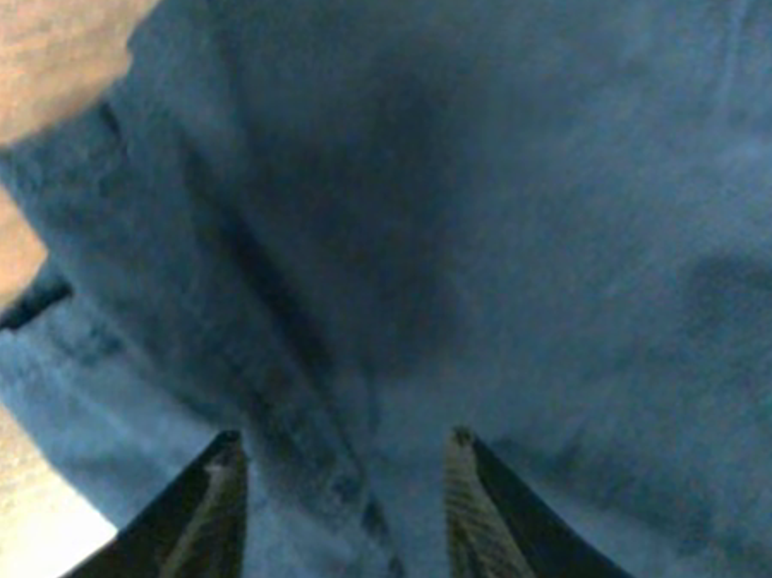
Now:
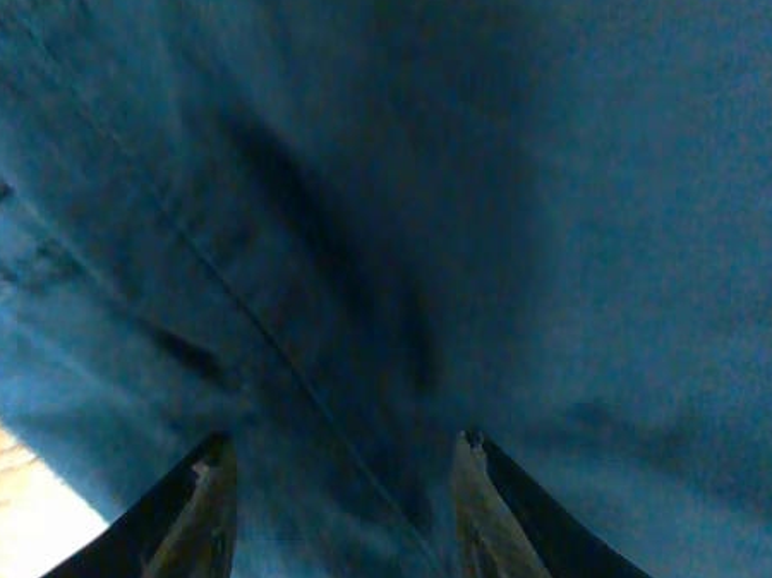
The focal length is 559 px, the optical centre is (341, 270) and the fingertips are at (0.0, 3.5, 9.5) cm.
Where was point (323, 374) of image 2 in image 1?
[298, 420]
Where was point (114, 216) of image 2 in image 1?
[147, 308]
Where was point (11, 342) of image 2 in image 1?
[65, 401]
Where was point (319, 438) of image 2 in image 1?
[296, 470]
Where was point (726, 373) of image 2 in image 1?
[596, 411]
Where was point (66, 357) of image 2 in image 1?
[105, 412]
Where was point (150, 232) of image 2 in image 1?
[174, 319]
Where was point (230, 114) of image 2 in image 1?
[229, 227]
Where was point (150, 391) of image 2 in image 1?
[168, 437]
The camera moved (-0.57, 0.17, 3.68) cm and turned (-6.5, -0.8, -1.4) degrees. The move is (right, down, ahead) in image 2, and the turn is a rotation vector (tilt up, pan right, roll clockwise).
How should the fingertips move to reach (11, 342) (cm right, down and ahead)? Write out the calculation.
Same point in image 1: (65, 401)
Lens distortion: small
With the camera's turn undone = (65, 401) rotated by (6.5, 0.8, 1.4) degrees = (77, 328)
Shift in x = 77 - 11 = 66 px
Pixels from centre = 77 - 341 = -264 px
Depth = (focal length * move right - pixels from centre * move ahead) / shift = (559 * (-0.57) - (-264) * 3.68) / 66 = (-318.63 - (-971.52)) / 66 = 652.89 / 66 = 9.9 cm
Right of the camera = (x - centre x) * depth / focal length = (11 - 341) * 9.9 / 559 = -5.8 cm
Down from the camera = (y - centre y) * depth / focal length = (342 - 270) * 9.9 / 559 = 1.3 cm
Offset = (right, down, depth) - fingertips = (-5.8, 1.3, 9.9) - (0.0, 3.5, 9.5) = (-5.8, -2.2, 0.4) cm
Between the fingers? no
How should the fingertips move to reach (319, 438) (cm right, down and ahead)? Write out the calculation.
Same point in image 1: (296, 470)
Lens distortion: small
With the camera's turn undone = (296, 470) rotated by (6.5, 0.8, 1.4) degrees = (301, 400)
Shift in y = 400 - 438 = -38 px
Pixels from centre = 400 - 270 = 130 px
Depth = (focal length * move down - pixels from centre * move ahead) / shift = (559 * 0.17 - 130 * 3.68) / (-38) = (95.03 - 478.4) / (-38) = -383.37 / (-38) = 10.1 cm
Right of the camera = (x - centre x) * depth / focal length = (319 - 341) * 10.1 / 559 = -0.4 cm
Down from the camera = (y - centre y) * depth / focal length = (438 - 270) * 10.1 / 559 = 3.0 cm
Offset = (right, down, depth) - fingertips = (-0.4, 3.0, 10.1) - (0.0, 3.5, 9.5) = (-0.4, -0.5, 0.6) cm
Between the fingers? maybe
